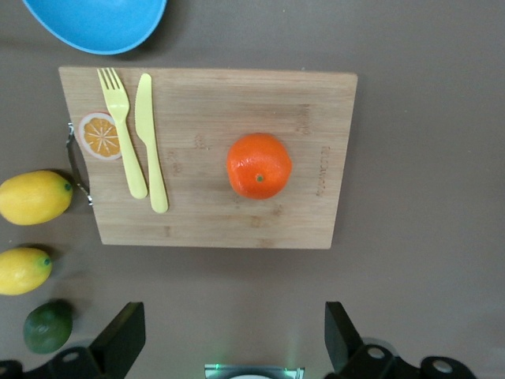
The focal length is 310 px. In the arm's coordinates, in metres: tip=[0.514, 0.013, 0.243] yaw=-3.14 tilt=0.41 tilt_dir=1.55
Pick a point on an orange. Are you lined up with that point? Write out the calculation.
Orange: pixel (258, 161)
Spot straight below the gripper: (246, 168)
Error right in the picture ≈ 0.013 m
Error up in the picture ≈ 0.008 m
Picture right, in the arm's axes = (cos(yaw), sin(yaw)) = (cos(-3.14), sin(-3.14)) = (-1.000, -0.002)
Picture up, in the arm's axes = (-sin(yaw), cos(yaw)) = (0.002, -1.000)
Move = error right · picture right + error up · picture up = 0.013 · (-1.000, -0.002) + 0.008 · (0.002, -1.000) = (-0.013, -0.008) m
New position = tip + move = (0.514, 0.013) + (-0.013, -0.008) = (0.501, 0.005) m
Distance to move = √((-0.013)² + (-0.008)²) = 0.015 m
Lined up (within 0.02 m)? 0.015 < 0.02, so yes
